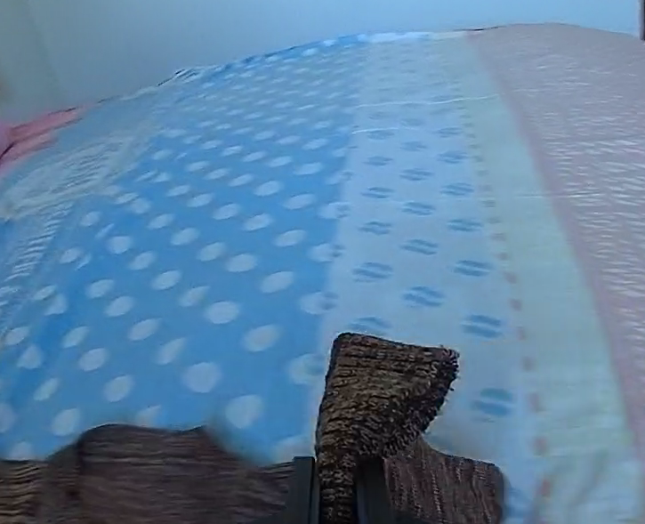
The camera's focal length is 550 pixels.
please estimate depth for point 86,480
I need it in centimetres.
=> 37.4 centimetres
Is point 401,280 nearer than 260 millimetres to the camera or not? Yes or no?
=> no
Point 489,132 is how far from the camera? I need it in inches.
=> 27.9 inches
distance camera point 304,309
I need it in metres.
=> 0.484 metres
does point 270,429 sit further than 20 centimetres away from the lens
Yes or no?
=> yes
